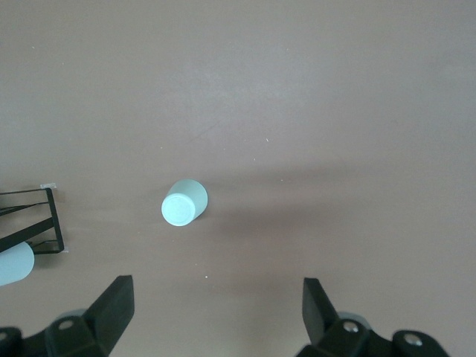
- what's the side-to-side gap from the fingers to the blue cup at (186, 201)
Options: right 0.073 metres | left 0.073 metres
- left 0.073 metres
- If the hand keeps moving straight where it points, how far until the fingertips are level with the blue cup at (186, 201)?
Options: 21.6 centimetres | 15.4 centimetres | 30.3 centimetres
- 30.3 centimetres
